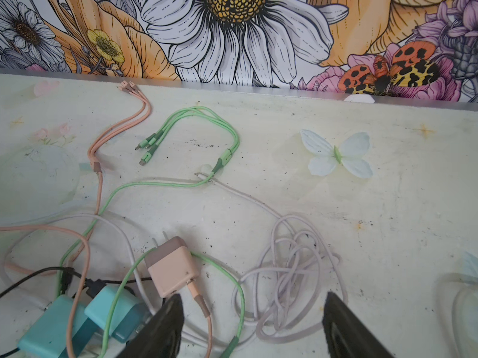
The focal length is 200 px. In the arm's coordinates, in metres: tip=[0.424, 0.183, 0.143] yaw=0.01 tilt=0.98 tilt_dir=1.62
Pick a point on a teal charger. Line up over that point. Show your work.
Teal charger: pixel (42, 341)
Where the gripper would land: (259, 307)
Offset right in the image ≈ -0.205 m
Offset up in the image ≈ -0.025 m
Image right, in the arm's axes = (cos(yaw), sin(yaw)) = (cos(0.01), sin(0.01)) = (1.000, 0.010)
Image up, in the arm's axes = (-sin(yaw), cos(yaw)) = (-0.010, 1.000)
Move = offset right × image right + offset up × image up = -0.205 × (1.000, 0.010) + (-0.025) × (-0.010, 1.000) = (-0.205, -0.027) m
New position = tip + move = (0.424, 0.183) + (-0.205, -0.027) = (0.219, 0.156) m
Length of the move = √((-0.205)² + (-0.027)²) = 0.207 m
Lined up already (within 0.02 m)? 0.207 ≥ 0.02, so no
